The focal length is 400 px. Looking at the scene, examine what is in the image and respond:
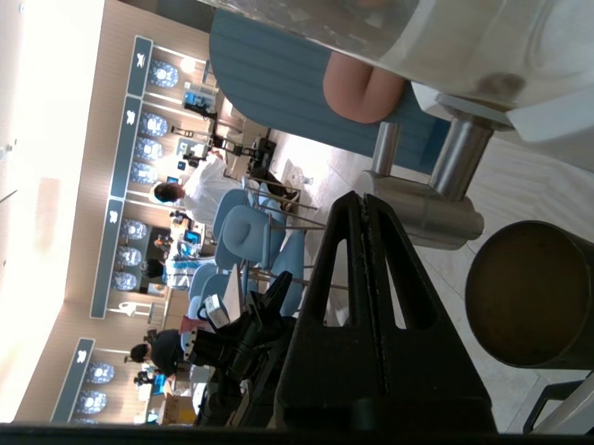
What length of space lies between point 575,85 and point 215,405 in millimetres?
797

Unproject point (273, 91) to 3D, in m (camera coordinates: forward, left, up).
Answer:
(1.152, 0.067, 0.379)

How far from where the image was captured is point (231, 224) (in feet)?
9.854

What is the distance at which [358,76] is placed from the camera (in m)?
1.073

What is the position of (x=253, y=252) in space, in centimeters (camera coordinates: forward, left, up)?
(295.3, 31.2, -21.9)

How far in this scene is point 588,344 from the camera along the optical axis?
7.70 inches

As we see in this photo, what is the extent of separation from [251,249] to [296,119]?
187.1cm

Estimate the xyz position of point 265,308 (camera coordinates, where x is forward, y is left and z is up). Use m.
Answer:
(0.734, 0.056, -0.156)

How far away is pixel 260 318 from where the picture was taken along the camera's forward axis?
0.718m

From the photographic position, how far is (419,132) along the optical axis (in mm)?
1196

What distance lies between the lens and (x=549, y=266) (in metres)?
0.239

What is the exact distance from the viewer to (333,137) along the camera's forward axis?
48.09 inches

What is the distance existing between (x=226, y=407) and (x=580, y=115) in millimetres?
798

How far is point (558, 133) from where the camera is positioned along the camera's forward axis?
0.117 m

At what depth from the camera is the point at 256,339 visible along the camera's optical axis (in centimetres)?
72.5

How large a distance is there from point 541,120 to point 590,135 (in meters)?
0.016
